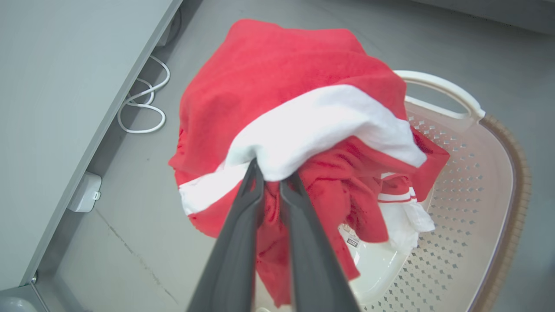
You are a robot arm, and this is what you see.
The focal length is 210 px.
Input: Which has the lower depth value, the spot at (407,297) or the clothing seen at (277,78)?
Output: The clothing seen at (277,78)
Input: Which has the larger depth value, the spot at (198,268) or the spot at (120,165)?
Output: The spot at (120,165)
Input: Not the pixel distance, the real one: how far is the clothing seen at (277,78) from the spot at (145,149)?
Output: 51.2 centimeters
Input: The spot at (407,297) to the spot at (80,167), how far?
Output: 64.3 centimeters
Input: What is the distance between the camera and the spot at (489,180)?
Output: 21.0 centimeters
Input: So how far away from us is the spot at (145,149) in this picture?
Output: 50.0 centimeters
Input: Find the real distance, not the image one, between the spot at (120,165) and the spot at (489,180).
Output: 67.4 centimeters
